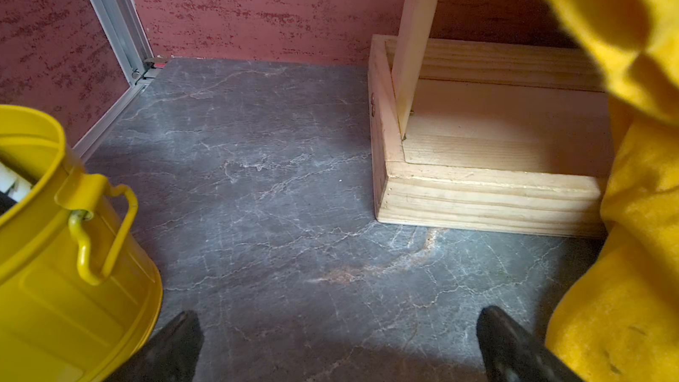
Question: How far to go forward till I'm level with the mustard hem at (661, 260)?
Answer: 0.047 metres

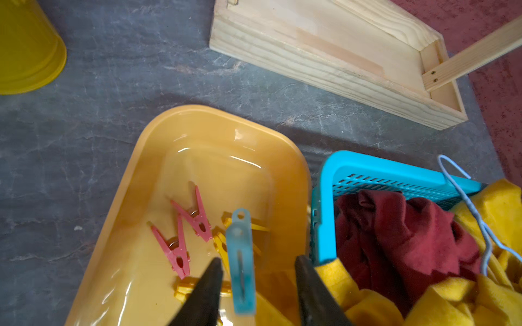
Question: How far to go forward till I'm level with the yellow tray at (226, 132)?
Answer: 0.124 metres

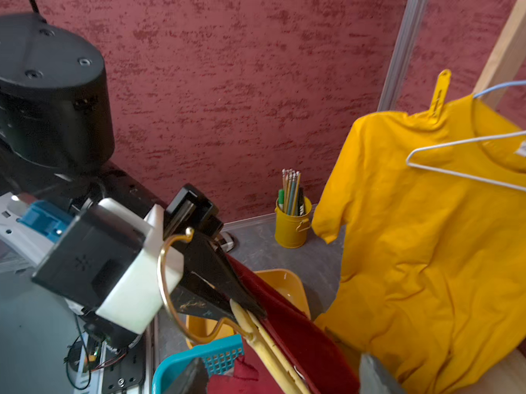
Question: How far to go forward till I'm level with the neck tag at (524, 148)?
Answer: 0.274 metres

